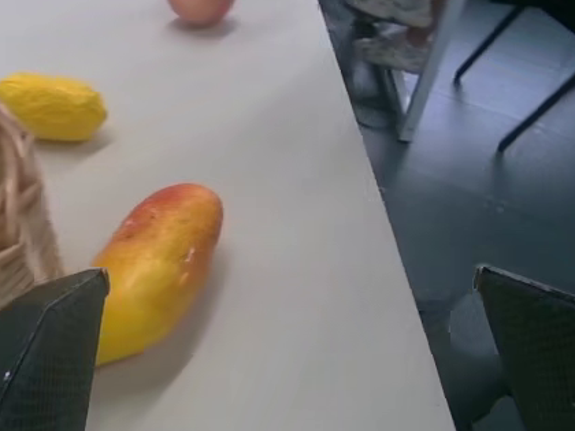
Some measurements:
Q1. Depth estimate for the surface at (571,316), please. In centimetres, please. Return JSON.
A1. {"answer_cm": 8.0}

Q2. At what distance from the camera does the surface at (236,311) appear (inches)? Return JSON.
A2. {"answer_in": 11.3}

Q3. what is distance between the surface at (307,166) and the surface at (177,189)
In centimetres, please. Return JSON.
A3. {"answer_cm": 13.2}

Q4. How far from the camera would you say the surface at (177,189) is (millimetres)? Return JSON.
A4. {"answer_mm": 287}

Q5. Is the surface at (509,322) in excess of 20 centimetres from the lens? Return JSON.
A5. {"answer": false}

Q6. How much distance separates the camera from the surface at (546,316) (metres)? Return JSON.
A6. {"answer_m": 0.086}

